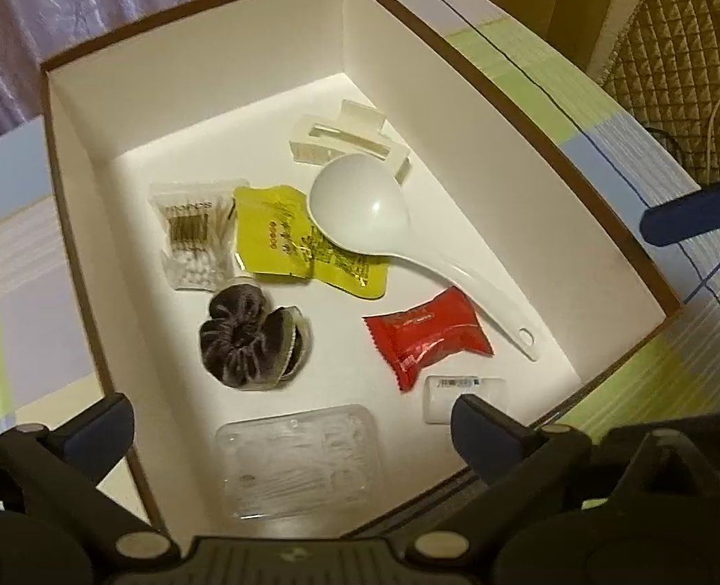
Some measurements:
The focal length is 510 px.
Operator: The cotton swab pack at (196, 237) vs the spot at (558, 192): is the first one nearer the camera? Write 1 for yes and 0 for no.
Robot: 0
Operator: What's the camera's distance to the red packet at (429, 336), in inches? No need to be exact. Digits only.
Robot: 11
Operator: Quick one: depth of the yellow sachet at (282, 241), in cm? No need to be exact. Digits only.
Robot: 31
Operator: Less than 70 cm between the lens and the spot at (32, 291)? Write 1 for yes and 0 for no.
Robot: 1
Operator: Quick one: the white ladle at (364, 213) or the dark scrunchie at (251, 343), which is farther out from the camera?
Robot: white ladle
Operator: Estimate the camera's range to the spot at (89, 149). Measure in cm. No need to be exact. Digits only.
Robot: 35
